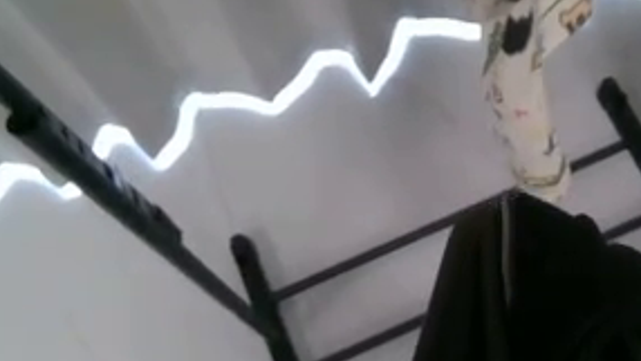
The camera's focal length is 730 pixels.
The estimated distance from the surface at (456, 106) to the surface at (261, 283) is 0.48 metres.
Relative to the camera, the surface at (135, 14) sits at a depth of 1.27 metres.
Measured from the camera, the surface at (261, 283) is 1.26 metres away.
